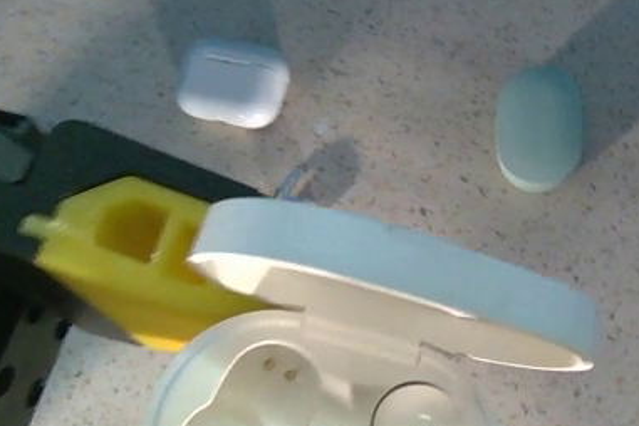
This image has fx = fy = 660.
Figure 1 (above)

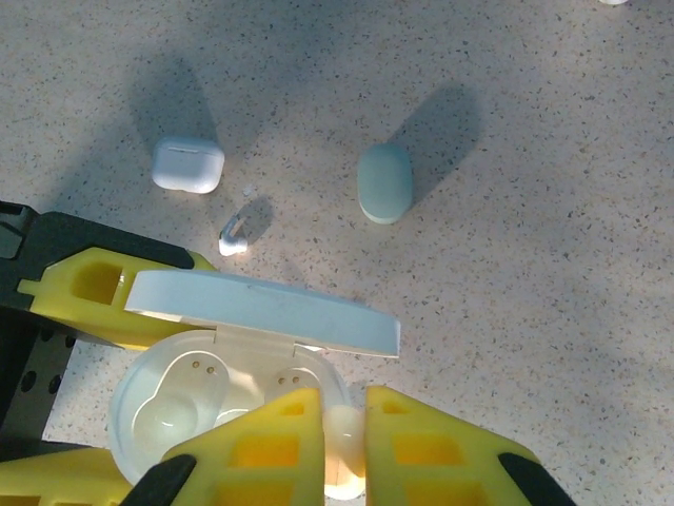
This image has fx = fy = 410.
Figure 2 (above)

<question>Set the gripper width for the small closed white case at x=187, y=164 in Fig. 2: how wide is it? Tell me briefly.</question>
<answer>About 5.8 cm across.</answer>
